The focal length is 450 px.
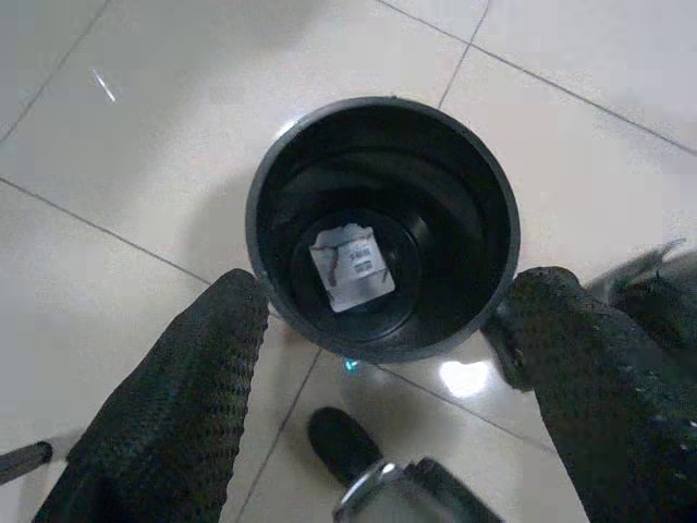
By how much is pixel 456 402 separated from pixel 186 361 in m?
0.593

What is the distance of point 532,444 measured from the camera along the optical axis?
604 millimetres

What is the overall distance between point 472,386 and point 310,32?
597mm

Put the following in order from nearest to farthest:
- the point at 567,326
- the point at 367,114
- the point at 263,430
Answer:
the point at 567,326 → the point at 367,114 → the point at 263,430

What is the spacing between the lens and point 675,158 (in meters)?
0.738

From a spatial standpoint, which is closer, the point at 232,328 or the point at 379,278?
the point at 232,328

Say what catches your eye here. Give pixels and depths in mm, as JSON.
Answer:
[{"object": "bin", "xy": [382, 223], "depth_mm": 639}]

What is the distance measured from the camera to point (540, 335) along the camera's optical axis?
87 millimetres

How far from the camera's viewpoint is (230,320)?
0.081 metres

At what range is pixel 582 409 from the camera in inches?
2.84

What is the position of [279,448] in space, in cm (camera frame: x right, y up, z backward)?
(-9.2, -24.5, -56.7)

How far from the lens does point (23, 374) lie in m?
0.551

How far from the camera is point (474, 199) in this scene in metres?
0.464

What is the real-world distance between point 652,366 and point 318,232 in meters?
0.590

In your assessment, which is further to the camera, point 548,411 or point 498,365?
point 498,365

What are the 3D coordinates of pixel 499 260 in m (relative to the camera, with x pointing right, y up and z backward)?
(0.141, -0.001, -0.417)

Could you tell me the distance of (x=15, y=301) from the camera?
22.53 inches

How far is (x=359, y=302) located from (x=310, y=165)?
23.7 cm
